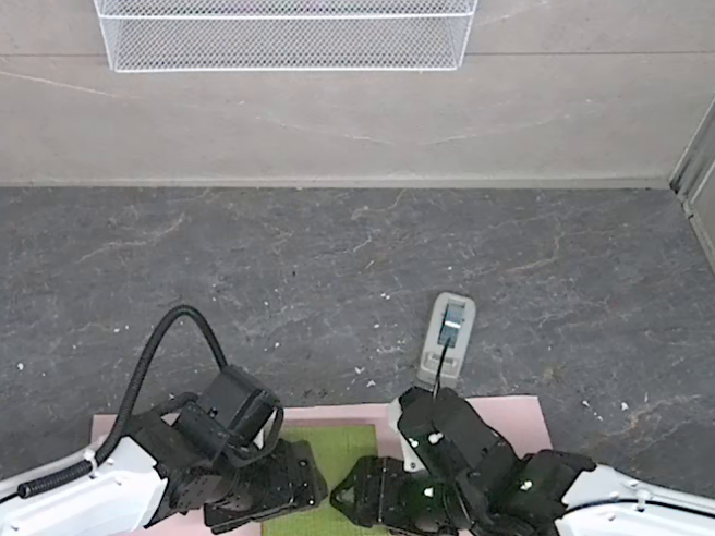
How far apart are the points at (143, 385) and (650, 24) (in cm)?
83.3
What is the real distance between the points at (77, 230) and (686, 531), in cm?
88.4
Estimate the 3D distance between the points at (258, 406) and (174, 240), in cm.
51.7
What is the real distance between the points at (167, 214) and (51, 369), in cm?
29.5
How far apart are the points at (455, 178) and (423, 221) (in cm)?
11.6
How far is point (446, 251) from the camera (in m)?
1.150
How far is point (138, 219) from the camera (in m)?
1.191
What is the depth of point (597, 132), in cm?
119.9
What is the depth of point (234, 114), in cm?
116.4
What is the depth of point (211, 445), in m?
0.680
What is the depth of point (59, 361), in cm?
103.7
